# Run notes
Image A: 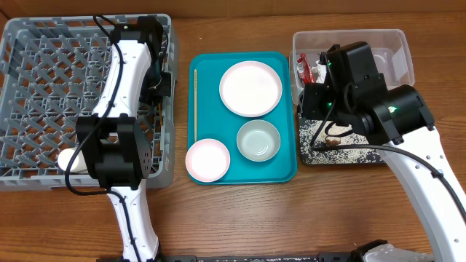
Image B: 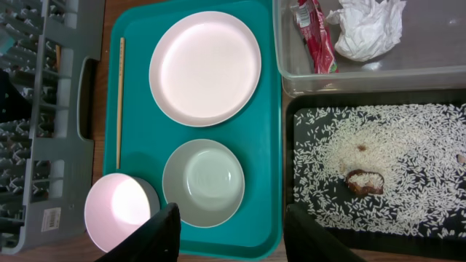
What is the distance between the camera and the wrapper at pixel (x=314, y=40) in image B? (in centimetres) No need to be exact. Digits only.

33

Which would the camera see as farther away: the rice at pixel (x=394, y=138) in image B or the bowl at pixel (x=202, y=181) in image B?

bowl

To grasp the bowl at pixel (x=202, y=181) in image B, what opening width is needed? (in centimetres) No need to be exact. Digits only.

12

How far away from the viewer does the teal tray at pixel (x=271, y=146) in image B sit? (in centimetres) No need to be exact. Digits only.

35

